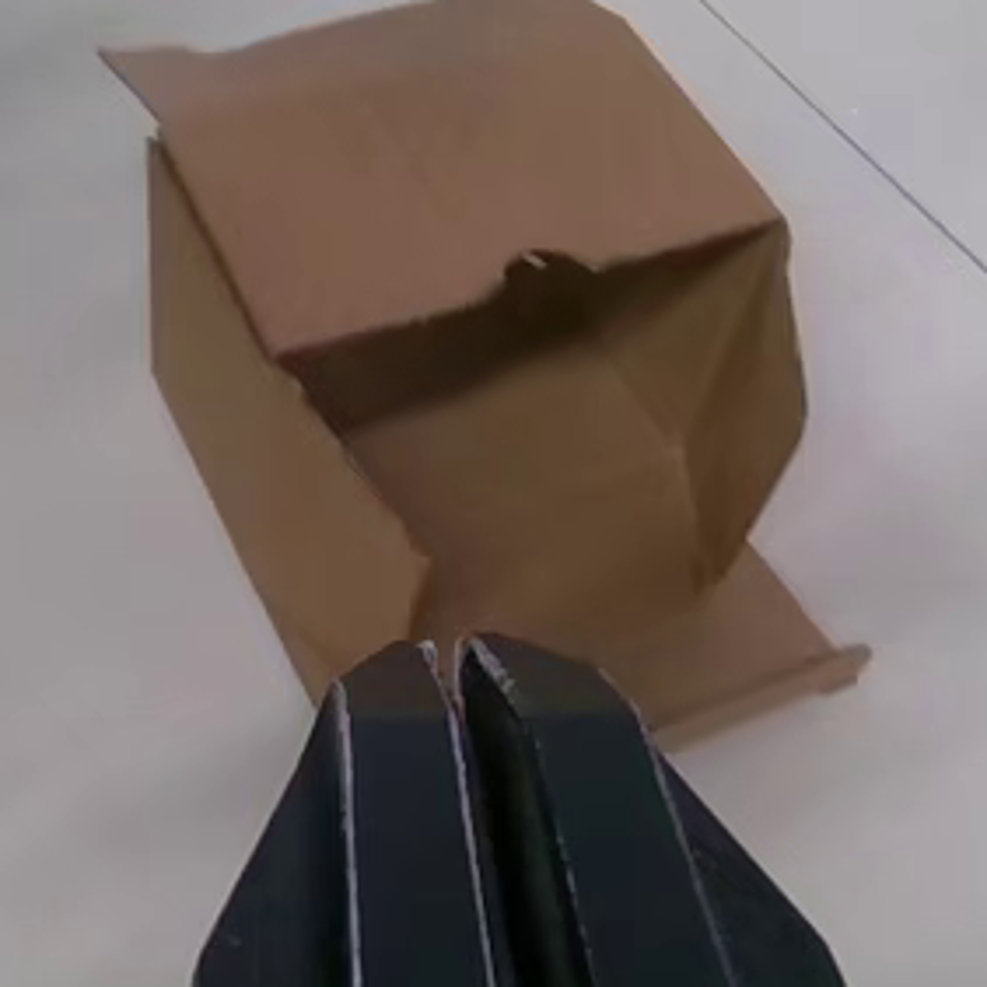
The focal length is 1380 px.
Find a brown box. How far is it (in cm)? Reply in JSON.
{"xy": [442, 211], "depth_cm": 24.7}
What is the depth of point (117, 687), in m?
0.28
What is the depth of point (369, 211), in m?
0.25
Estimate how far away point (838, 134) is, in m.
0.39
